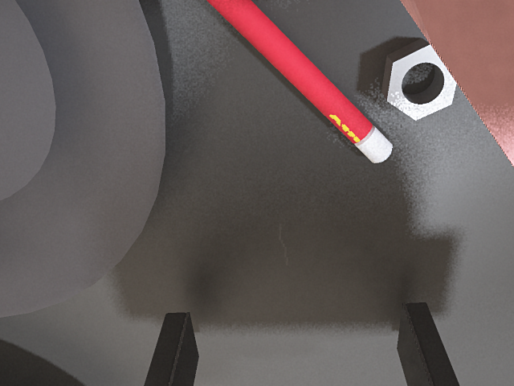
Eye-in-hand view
### Does the end effector have to travel left to line up with the nut?
no

### What lateral offset separates the pen from the gripper's fingertips?
0.1 centimetres to the right

### To get the tool pointing straight at the point at (283, 339), which way do I go and by how much?
0.4 centimetres to the left; 1.3 centimetres down

